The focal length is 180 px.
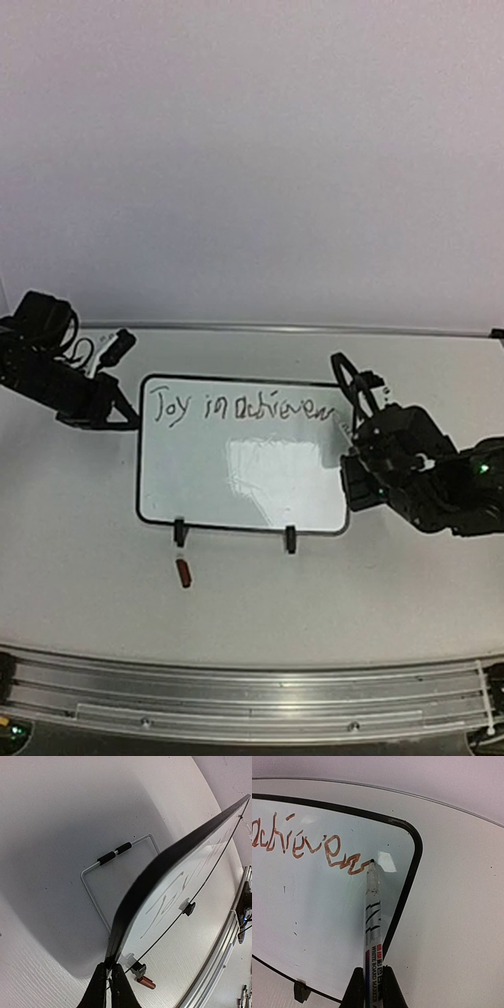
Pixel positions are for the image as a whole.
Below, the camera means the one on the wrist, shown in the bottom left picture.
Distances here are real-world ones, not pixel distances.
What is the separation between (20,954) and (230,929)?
538 mm

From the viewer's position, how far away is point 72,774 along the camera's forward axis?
0.236 meters

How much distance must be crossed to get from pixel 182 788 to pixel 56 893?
1.395 feet

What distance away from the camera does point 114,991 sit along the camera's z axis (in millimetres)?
67

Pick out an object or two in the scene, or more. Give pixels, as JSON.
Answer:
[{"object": "white wire stand", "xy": [106, 858]}]

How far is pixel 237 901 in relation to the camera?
0.532 m

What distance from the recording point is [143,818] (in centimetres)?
31.3

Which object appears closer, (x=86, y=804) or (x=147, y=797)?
(x=86, y=804)

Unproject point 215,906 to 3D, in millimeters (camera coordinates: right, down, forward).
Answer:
(239, 65, 437)

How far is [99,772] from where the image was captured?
268 mm

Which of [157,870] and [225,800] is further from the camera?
[225,800]

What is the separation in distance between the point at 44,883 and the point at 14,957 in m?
0.095

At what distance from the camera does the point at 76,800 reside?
0.772 ft

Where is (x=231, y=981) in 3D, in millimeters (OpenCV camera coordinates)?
(379, 347, 489)

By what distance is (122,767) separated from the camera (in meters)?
0.302

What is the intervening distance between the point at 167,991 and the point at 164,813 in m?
0.359

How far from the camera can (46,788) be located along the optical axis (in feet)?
0.681

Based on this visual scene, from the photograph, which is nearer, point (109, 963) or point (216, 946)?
point (109, 963)
